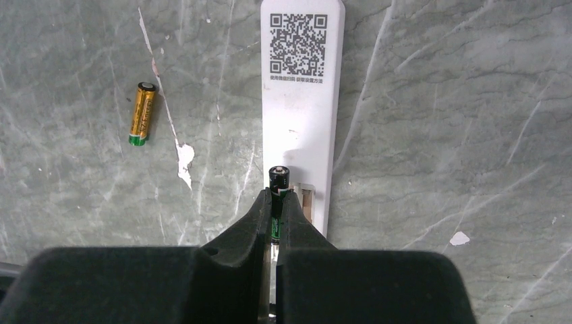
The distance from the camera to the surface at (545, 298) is 6.4 in.
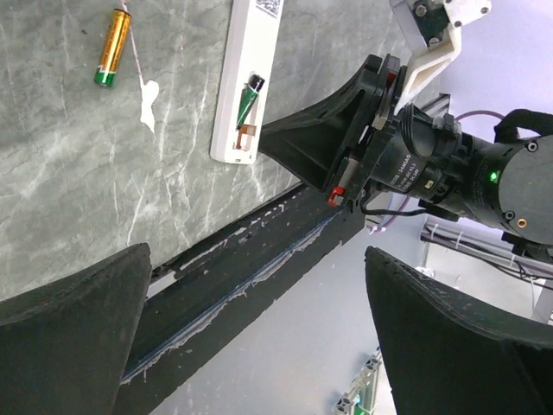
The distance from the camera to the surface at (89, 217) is 9.3 in.
